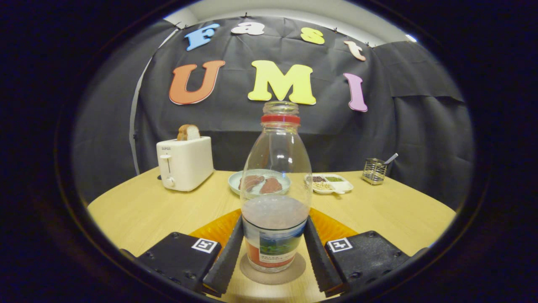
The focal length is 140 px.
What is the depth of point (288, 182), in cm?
9.5
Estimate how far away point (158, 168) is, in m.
0.484
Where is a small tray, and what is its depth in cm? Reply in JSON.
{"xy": [341, 186], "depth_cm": 41.4}
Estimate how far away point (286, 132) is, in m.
0.101
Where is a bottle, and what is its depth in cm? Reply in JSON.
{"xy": [275, 186], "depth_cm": 9.3}
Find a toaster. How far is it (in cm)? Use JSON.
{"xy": [183, 156], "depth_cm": 31.2}
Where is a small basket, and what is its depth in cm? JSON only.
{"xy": [374, 171], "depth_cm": 45.2}
